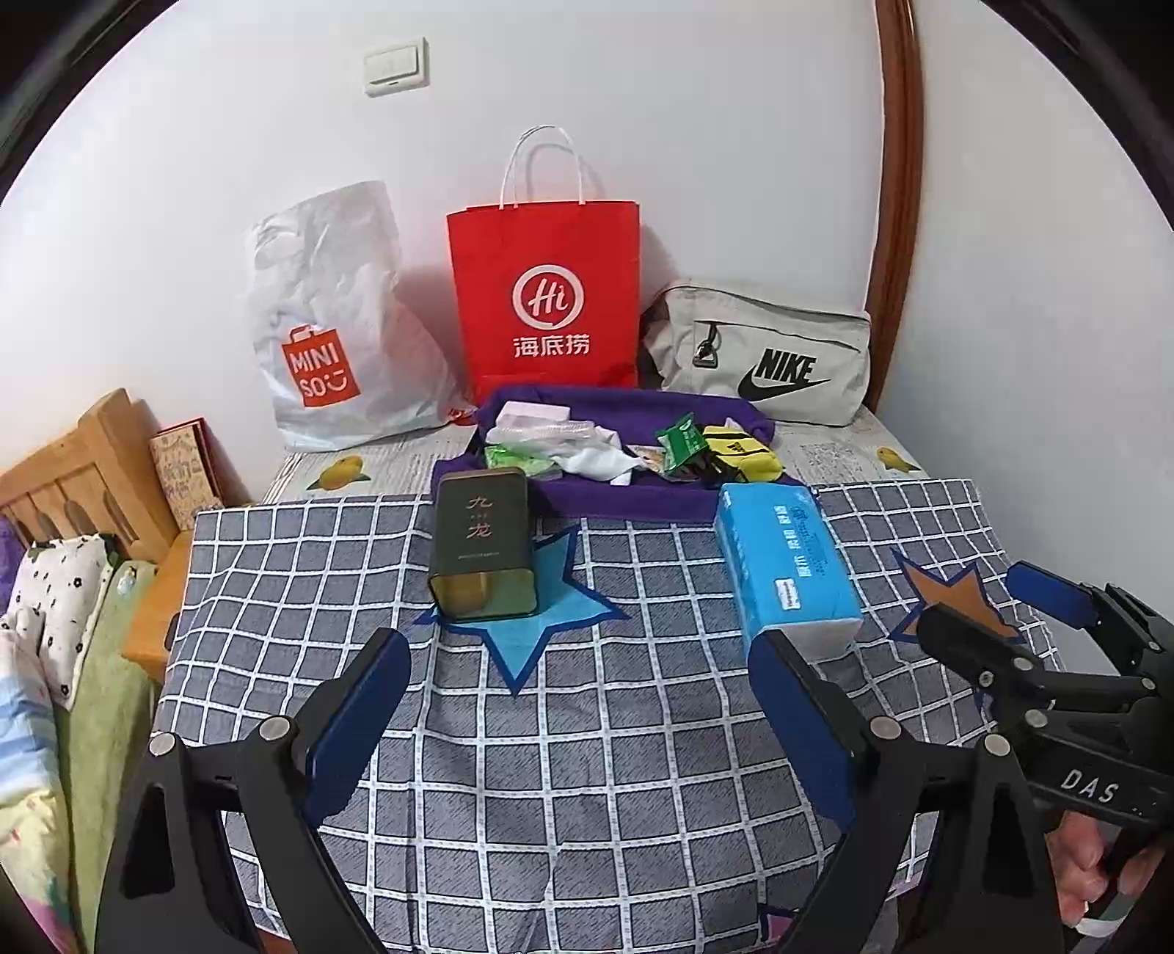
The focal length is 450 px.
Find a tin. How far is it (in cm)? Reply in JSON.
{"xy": [485, 551], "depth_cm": 32.6}
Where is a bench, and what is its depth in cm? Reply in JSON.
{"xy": [588, 734], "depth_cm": 27.6}
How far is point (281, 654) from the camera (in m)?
0.311
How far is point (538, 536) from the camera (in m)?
0.424
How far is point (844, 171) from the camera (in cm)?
49.7
